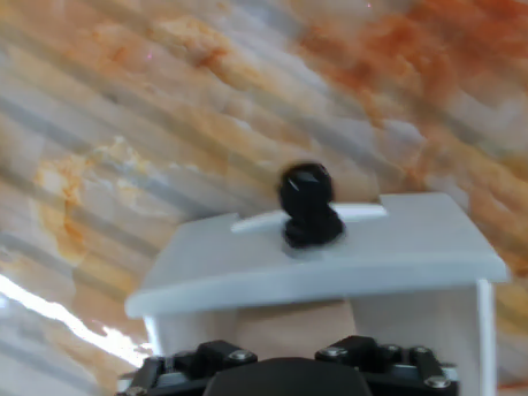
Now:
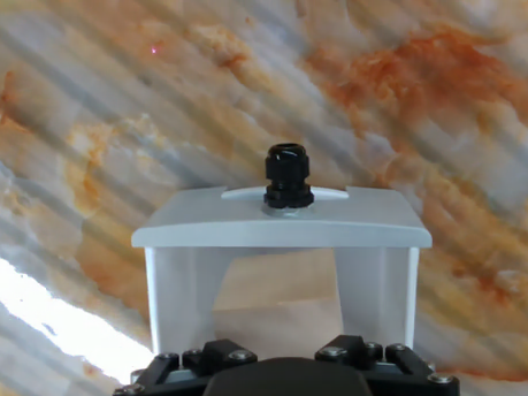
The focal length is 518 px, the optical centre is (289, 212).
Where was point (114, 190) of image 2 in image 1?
[100, 230]
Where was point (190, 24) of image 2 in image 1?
[152, 21]
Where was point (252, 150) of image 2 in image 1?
[251, 161]
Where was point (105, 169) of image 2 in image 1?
[85, 208]
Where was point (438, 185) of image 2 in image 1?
[484, 171]
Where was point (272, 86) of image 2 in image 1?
[262, 82]
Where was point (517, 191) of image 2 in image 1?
out of view
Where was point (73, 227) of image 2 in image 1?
[63, 278]
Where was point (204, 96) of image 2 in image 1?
[183, 105]
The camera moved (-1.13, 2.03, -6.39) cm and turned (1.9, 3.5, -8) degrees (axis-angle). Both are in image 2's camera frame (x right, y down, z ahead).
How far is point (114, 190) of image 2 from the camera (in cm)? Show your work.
Match in image 1: (100, 230)
Lens distortion: small
Without the rotation = (100, 230) rotated by (-1.9, -3.5, 8) degrees = (61, 218)
Shift in x = 61 - 114 = -53 px
Pixels from centre = 61 - 289 = -228 px
Depth = (focal length * move right - pixels from centre * move ahead) / shift = (518 * (-1.13) - (-228) * (-6.39)) / (-53) = (-585.34 - 1456.92) / (-53) = -2042.26 / (-53) = 38.5 cm
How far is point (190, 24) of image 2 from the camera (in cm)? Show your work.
Match in image 1: (152, 21)
Lens distortion: small
Without the rotation = (152, 21) rotated by (-1.9, -3.5, 8) degrees = (147, 18)
Shift in x = 147 - 190 = -43 px
Pixels from centre = 147 - 289 = -142 px
Depth = (focal length * move right - pixels from centre * move ahead) / shift = (518 * (-1.13) - (-142) * (-6.39)) / (-43) = (-585.34 - 907.38) / (-43) = -1492.72 / (-43) = 34.7 cm
